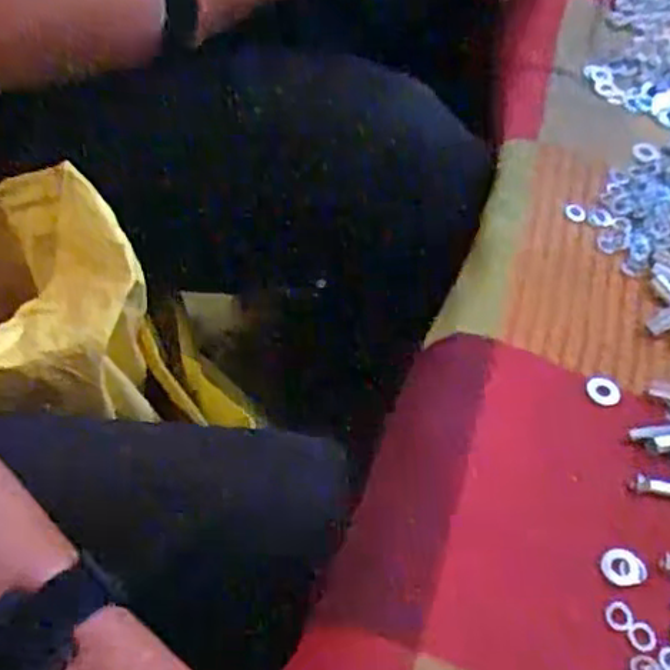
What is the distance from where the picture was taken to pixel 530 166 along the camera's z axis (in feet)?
1.843

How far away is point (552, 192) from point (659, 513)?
0.212 meters

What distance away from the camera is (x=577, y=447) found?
43.9 centimetres

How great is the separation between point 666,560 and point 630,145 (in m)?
0.290

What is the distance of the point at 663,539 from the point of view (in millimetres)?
410

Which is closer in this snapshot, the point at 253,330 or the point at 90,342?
the point at 90,342

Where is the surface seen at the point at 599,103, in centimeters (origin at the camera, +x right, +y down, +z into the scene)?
(18.0, -15.8, 60.8)

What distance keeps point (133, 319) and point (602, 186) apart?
297 mm

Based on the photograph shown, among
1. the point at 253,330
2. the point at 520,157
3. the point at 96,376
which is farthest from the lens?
the point at 253,330

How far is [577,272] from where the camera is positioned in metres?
0.511

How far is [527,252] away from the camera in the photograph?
510 mm

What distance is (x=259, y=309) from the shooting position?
0.654 m

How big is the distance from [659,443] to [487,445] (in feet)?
0.282

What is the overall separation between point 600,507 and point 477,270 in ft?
0.508

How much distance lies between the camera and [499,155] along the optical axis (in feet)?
1.894

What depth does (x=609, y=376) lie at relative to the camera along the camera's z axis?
0.469 meters

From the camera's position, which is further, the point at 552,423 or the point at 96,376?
the point at 96,376

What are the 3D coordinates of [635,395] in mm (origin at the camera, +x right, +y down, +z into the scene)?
(156, 31, 465)

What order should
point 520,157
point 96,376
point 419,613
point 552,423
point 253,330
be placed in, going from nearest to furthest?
point 419,613, point 552,423, point 96,376, point 520,157, point 253,330

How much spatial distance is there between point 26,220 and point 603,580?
419 millimetres

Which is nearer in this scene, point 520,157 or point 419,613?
point 419,613

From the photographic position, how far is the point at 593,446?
1.445ft

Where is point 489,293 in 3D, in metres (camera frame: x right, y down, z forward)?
(0.085, -0.023, 0.491)
